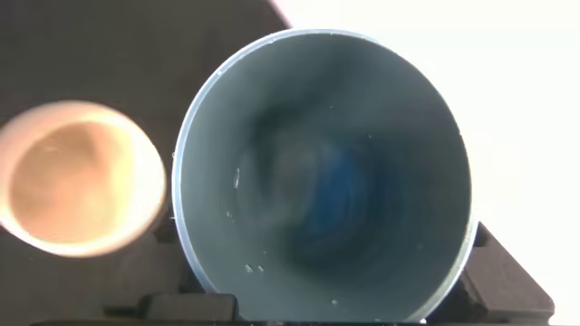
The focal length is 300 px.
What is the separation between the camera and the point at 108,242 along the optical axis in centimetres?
17.4

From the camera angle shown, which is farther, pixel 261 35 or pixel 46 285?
pixel 261 35

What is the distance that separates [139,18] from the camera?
0.269m

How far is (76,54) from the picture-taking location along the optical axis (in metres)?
0.235

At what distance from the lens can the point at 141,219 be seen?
0.180m

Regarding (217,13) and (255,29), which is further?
(255,29)

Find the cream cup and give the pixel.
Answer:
(77, 177)

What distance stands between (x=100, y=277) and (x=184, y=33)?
249mm

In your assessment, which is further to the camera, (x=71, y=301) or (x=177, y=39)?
(x=177, y=39)

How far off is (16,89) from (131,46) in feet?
0.308

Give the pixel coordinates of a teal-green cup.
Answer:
(326,180)

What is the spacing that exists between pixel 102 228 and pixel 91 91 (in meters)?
0.127

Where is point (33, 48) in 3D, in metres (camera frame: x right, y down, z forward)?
(-0.189, -0.088, 0.216)

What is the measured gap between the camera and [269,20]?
390 millimetres

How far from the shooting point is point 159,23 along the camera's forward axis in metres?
0.283

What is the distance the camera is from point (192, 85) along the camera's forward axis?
0.314 meters

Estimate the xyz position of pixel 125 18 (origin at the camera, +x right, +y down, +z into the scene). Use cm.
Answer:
(-14.5, -13.2, 26.1)

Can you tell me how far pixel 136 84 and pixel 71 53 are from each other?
0.172 feet

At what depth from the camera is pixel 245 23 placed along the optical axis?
0.361 meters
